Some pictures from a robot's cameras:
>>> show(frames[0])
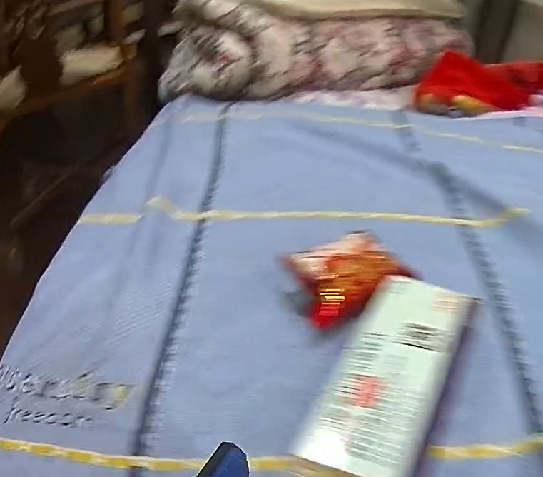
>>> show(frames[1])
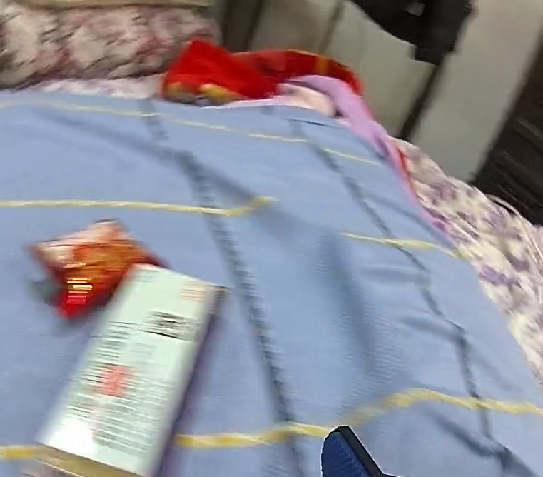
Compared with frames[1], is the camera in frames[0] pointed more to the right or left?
left
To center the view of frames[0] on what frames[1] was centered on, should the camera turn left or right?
right
